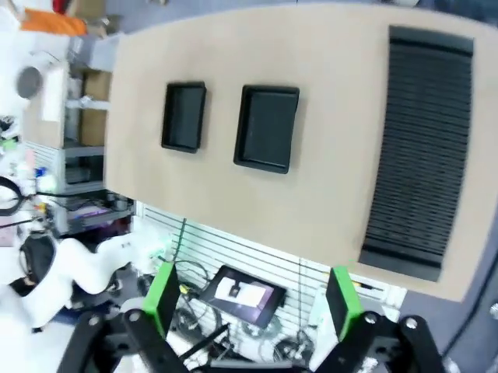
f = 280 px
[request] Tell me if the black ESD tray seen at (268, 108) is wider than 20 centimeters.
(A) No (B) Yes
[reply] (A) No
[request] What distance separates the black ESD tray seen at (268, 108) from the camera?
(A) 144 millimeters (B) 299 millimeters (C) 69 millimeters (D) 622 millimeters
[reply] (D) 622 millimeters
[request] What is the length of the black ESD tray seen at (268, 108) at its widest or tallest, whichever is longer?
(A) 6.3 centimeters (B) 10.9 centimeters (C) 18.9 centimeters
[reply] (C) 18.9 centimeters
